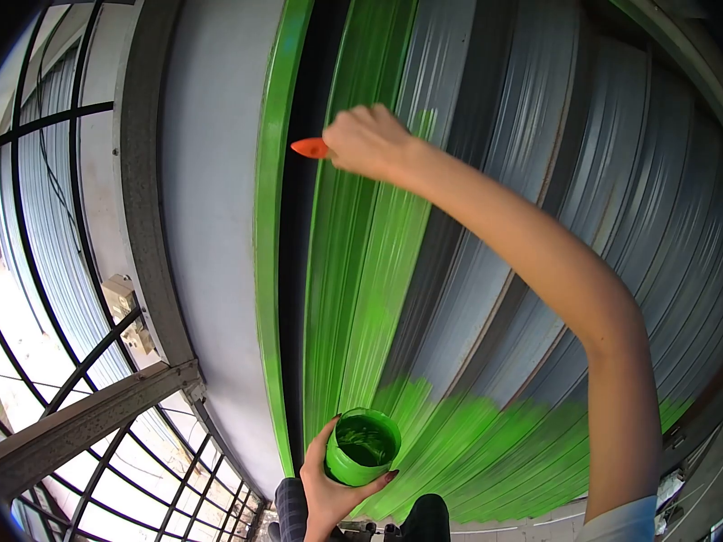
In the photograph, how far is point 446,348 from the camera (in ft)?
1.729

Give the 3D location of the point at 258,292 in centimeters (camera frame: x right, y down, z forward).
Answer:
(-17.1, 3.4, 44.0)

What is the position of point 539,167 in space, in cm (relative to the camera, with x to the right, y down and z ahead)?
(25.2, -15.2, 31.9)

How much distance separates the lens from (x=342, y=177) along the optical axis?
398 mm

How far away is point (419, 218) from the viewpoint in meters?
0.392

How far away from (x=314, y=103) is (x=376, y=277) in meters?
0.306

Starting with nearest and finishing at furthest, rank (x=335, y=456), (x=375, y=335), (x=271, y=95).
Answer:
(x=335, y=456)
(x=271, y=95)
(x=375, y=335)

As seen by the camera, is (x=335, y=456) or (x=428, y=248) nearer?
(x=335, y=456)

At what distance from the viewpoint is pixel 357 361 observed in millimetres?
602

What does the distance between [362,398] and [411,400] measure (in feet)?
0.414

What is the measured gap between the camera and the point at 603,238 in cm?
33.7

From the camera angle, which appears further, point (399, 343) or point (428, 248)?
point (399, 343)

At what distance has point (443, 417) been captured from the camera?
65.7cm

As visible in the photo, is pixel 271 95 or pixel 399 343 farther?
pixel 399 343

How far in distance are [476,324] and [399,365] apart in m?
0.197

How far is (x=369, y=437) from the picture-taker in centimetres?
33.7

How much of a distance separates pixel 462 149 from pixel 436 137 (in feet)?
0.163

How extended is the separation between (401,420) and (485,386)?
26.3 centimetres

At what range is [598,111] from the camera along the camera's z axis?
0.278 meters

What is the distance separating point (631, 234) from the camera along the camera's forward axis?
350mm

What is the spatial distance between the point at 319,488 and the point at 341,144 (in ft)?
1.202

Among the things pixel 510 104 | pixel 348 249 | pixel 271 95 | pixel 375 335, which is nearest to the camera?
pixel 271 95

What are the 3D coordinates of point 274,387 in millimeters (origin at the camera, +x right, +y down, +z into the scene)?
(-200, 262, 569)
